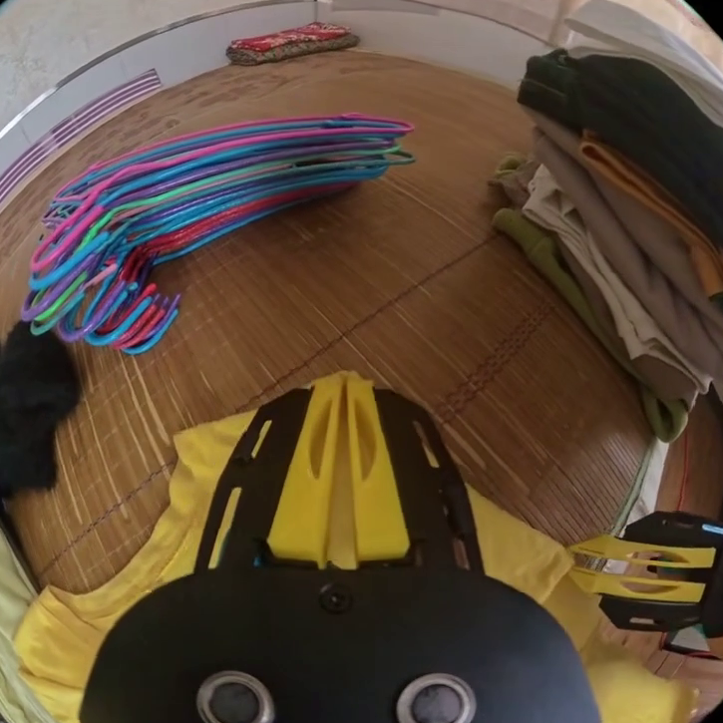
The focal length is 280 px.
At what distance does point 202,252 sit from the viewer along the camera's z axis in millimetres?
300

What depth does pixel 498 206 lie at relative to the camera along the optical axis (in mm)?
366

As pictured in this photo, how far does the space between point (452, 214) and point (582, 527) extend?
0.394 m

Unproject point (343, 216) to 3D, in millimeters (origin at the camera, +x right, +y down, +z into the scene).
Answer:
(-21, -184, 333)

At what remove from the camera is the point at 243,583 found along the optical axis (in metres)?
0.044

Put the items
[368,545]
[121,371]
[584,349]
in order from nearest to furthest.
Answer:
[368,545] < [121,371] < [584,349]

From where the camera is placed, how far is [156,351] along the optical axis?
0.241 meters

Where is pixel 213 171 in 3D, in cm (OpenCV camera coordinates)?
(-12.7, -17.0, 19.5)

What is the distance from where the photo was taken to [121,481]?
184 millimetres

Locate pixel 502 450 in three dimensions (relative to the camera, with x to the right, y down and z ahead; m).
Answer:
(0.122, 0.074, 0.218)

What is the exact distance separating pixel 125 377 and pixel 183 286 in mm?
120

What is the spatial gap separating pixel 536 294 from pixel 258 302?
0.313m

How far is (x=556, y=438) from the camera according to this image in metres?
0.224

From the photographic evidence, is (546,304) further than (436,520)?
Yes

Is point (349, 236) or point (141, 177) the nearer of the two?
point (141, 177)

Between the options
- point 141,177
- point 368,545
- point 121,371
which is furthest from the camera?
point 121,371

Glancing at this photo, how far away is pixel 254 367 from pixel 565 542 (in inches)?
12.83

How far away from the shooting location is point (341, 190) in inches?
14.11

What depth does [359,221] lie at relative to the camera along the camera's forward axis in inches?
12.97

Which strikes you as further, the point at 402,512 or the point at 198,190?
the point at 198,190

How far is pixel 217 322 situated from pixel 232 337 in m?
0.027

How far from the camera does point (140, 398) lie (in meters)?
0.219

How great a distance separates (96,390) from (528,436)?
0.437m
